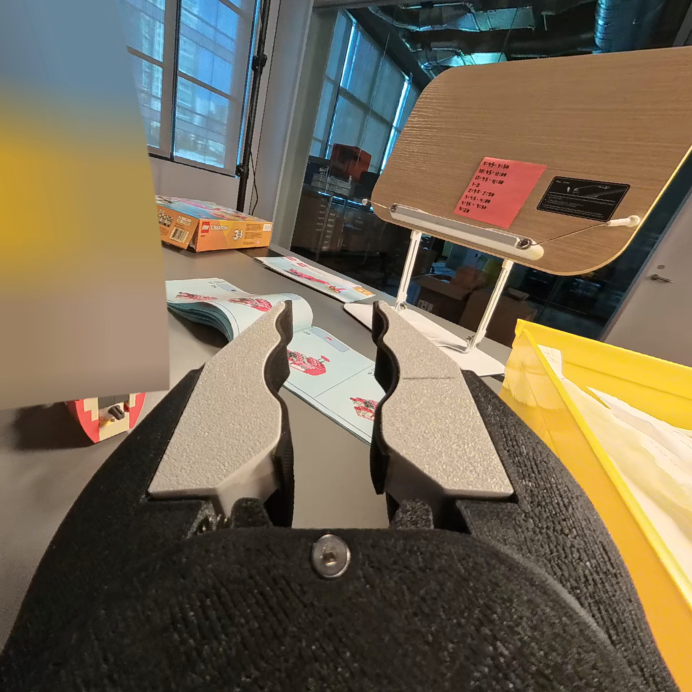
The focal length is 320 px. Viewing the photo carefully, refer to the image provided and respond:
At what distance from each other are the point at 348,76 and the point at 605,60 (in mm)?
4741

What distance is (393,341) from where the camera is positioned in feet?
0.35

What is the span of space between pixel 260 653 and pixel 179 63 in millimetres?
3885

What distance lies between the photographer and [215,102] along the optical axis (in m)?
3.01

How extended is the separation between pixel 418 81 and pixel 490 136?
5.62 meters

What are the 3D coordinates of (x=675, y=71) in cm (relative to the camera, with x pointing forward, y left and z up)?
(31.2, -31.6, 26.5)

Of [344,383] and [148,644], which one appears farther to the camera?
[344,383]

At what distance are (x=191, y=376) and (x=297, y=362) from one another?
232 mm

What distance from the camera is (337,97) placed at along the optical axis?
394.5 centimetres

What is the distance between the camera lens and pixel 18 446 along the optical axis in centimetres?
16.8

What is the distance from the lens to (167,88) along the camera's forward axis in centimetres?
262.8

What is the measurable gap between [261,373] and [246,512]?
4.0cm

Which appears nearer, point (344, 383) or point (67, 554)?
point (67, 554)

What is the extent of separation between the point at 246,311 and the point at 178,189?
3425mm

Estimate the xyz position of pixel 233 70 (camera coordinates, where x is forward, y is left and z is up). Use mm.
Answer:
(3006, 1114, 2716)

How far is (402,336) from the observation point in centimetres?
10.9

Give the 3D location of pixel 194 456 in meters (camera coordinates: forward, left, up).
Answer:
(0.070, 0.033, -0.024)

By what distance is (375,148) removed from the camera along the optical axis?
190.64 inches

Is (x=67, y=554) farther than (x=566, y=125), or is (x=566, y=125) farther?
(x=566, y=125)

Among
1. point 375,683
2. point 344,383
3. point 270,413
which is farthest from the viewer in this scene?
point 344,383

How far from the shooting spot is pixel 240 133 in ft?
10.89

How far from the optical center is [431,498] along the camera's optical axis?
6.7 centimetres

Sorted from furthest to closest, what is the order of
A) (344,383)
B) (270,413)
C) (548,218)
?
(548,218) > (344,383) > (270,413)
